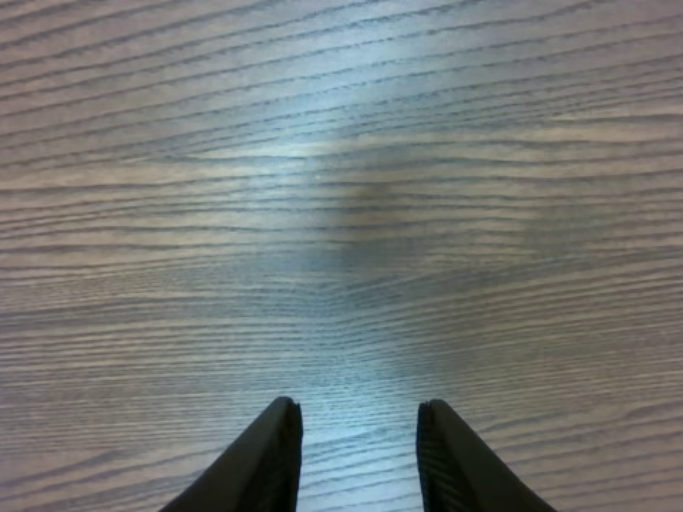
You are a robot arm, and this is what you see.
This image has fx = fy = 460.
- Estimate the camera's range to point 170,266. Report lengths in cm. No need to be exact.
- 25 cm
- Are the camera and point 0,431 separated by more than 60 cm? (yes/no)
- no
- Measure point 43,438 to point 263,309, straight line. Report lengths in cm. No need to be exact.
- 16 cm
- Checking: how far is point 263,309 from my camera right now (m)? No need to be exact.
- 0.25 m
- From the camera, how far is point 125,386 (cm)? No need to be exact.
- 26 cm
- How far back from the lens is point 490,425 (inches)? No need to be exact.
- 10 in
